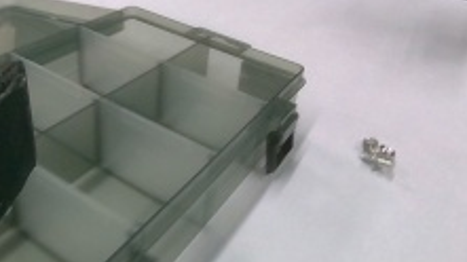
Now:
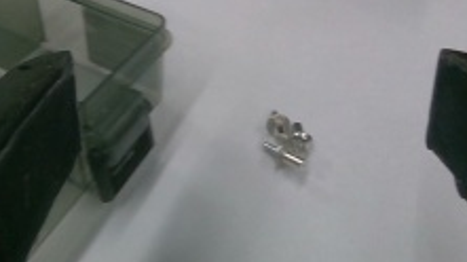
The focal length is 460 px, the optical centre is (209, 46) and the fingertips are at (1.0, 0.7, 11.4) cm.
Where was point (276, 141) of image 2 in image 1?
[370, 154]
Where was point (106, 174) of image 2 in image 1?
[276, 150]
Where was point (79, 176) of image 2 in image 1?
[250, 158]
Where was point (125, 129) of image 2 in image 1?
[288, 125]
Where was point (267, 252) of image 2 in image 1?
[374, 214]
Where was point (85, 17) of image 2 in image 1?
[242, 68]
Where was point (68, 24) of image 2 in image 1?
[224, 73]
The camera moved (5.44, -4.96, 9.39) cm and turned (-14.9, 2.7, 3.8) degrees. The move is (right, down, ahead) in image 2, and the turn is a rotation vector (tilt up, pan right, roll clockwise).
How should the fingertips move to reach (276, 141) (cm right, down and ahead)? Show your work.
Same point in image 1: (370, 154)
Lens distortion: small
Corrected for the turn = (370, 154) rotated by (14.9, -2.7, -3.8) degrees = (345, 22)
Parallax in y = 22 − 141 = -119 px
Pixels from centre = 22 − 46 = -24 px
Depth = (focal length × move down − pixels from centre × move ahead) ÷ parallax = (460 × (-4.96) − (-24) × 9.39) ÷ (-119) = (-2281.6 − (-225.36)) ÷ (-119) = -2056.24 ÷ (-119) = 17.3 cm
Right of the camera = (x − centre x) × depth ÷ focal length = (276 − 209) × 17.3 ÷ 460 = 2.5 cm
Down from the camera = (y − centre y) × depth ÷ focal length = (141 − 46) × 17.3 ÷ 460 = 3.6 cm
From the fingertips = (right, down, depth) − fingertips = (2.5, 3.6, 17.3) − (1.0, 0.7, 11.4) = (1.5, 2.9, 5.9) cm
Would the fingertips close on that exact spot? no
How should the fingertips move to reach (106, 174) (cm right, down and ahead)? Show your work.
Same point in image 1: (276, 150)
Lens distortion: small
Corrected for the turn = (276, 150) rotated by (14.9, -2.7, -3.8) degrees = (255, 25)
Parallax in x = 255 − 106 = 149 px
Pixels from centre = 255 − 209 = 46 px
Depth = (focal length × move right − pixels from centre × move ahead) ÷ parallax = (460 × 5.44 − 46 × 9.39) ÷ 149 = (2502.4 − 431.94) ÷ 149 = 2070.46 ÷ 149 = 13.9 cm
Right of the camera = (x − centre x) × depth ÷ focal length = (106 − 209) × 13.9 ÷ 460 = -3.1 cm
Down from the camera = (y − centre y) × depth ÷ focal length = (174 − 46) × 13.9 ÷ 460 = 3.9 cm
From the fingertips = (right, down, depth) − fingertips = (-3.1, 3.9, 13.9) − (1.0, 0.7, 11.4) = (-4.1, 3.2, 2.5) cm
Would the fingertips close on that exact spot? no
